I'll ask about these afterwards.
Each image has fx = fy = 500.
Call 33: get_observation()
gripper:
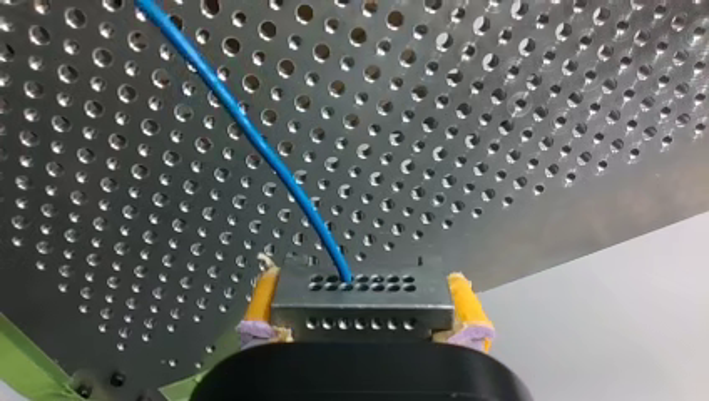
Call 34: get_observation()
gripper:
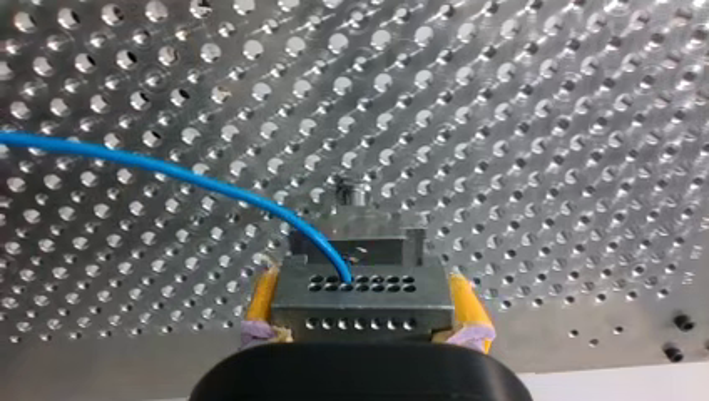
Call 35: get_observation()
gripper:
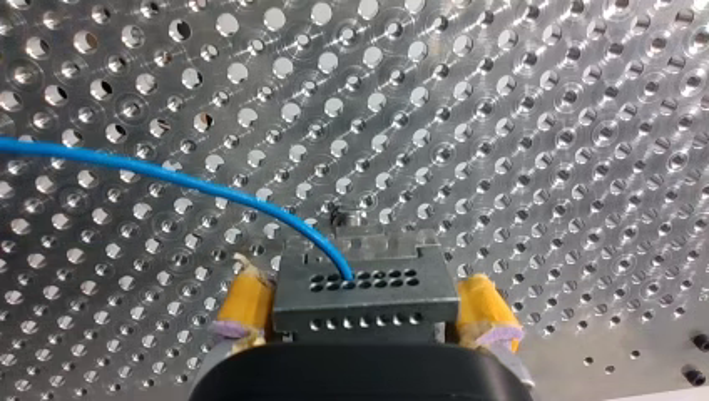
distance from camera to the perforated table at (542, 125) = 24.5cm
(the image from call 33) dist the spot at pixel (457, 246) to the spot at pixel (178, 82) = 19.7cm
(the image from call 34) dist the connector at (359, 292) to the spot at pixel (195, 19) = 17.3cm
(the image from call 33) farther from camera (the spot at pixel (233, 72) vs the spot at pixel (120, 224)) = the spot at pixel (120, 224)
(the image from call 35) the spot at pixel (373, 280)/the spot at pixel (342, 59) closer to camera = the spot at pixel (373, 280)
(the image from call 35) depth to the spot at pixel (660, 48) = 23.2cm
